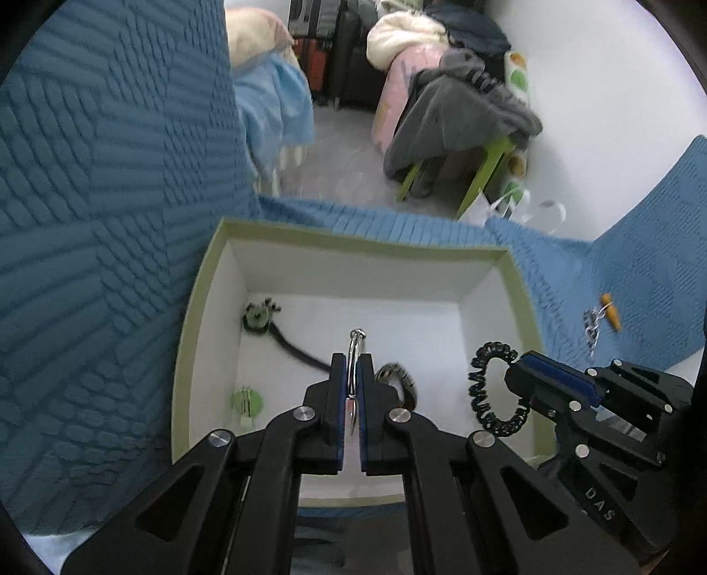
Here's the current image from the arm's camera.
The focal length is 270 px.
[request] Of the green clip near (246, 403) and the point at (397, 129), which one is farther from the camera?
[1] the green clip near (246, 403)
[2] the point at (397, 129)
[reply] 2
[request] Report the depth value at the black strap near (259, 316).
[1] 0.246 m
[2] 0.460 m
[3] 0.861 m
[4] 0.131 m
[reply] 1
[request] How far away from the viewer does the point at (524, 132) sit?
[1] 0.543 m
[2] 2.072 m
[3] 1.061 m
[reply] 1
[request] please estimate depth for the point at (261, 386)
[1] 0.050 m
[2] 0.479 m
[3] 0.225 m
[4] 0.106 m
[reply] 3
[request] What's the difference between how far the point at (268, 102) is and how far the point at (147, 300) is from the camera?
[1] 0.110 m
[2] 0.205 m
[reply] 2
[request] distance camera the point at (344, 414)
[1] 0.081 m
[2] 0.050 m
[reply] 1
